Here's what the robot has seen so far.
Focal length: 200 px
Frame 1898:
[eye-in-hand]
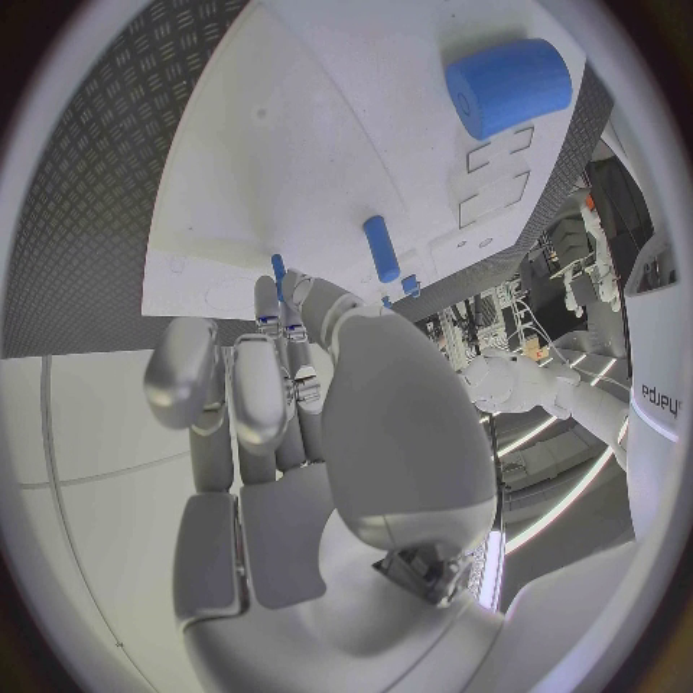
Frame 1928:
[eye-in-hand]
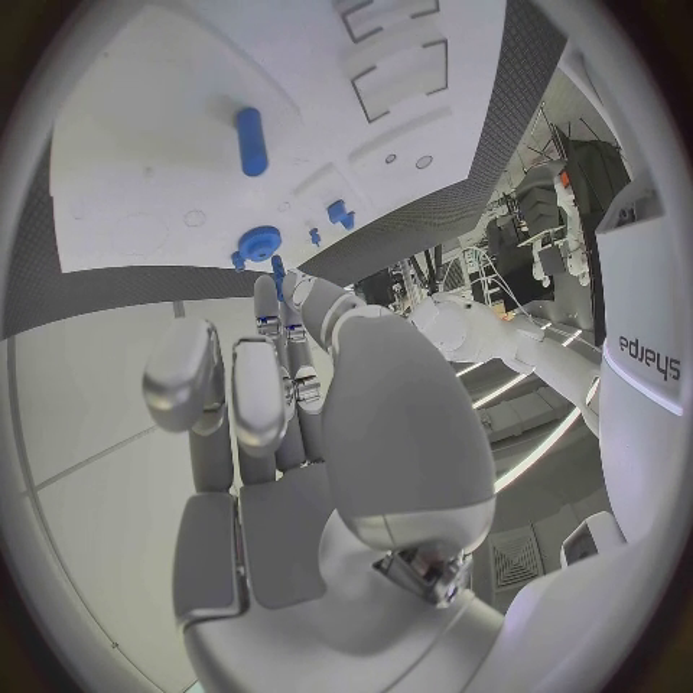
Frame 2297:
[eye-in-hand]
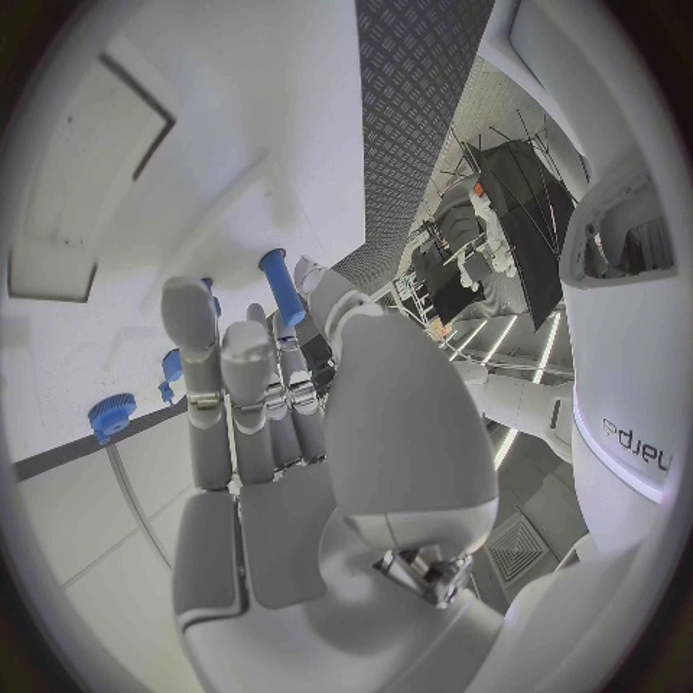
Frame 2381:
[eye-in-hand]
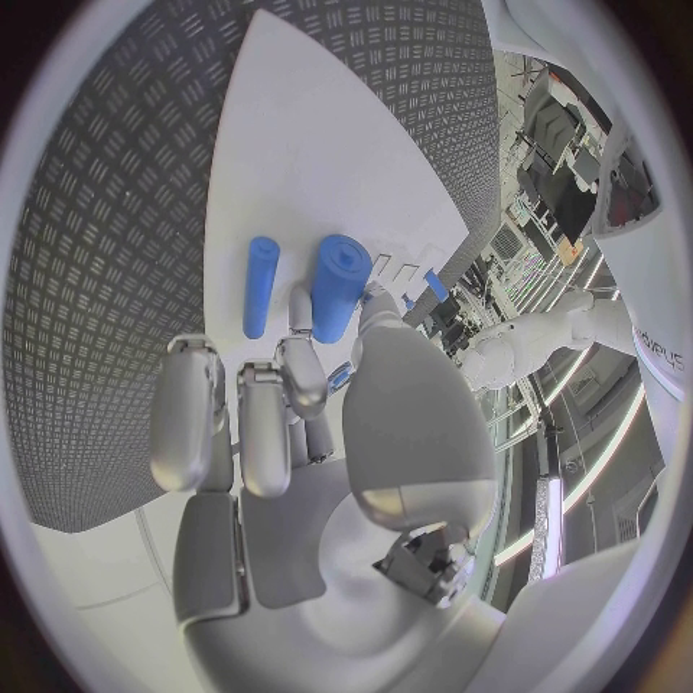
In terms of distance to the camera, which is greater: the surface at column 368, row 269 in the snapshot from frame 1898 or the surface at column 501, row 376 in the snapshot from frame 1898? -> The surface at column 501, row 376 in the snapshot from frame 1898 sits farther back.
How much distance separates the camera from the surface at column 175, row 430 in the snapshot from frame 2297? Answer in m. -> Its depth is about 0.714 metres.
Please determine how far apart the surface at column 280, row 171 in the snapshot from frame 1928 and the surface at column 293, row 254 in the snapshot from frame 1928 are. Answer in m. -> Close to 0.184 metres.
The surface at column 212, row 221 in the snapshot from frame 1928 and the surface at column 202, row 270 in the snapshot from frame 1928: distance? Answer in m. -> About 0.110 metres, straight-line.
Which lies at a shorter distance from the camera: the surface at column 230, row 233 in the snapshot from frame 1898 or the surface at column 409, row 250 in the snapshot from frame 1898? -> That's the surface at column 230, row 233 in the snapshot from frame 1898.
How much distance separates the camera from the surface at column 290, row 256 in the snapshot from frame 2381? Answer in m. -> Approximately 0.103 metres.
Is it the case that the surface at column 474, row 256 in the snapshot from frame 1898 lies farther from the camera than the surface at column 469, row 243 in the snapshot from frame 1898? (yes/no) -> Yes
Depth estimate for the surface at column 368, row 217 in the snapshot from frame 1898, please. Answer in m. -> The surface at column 368, row 217 in the snapshot from frame 1898 sits about 0.134 metres away.
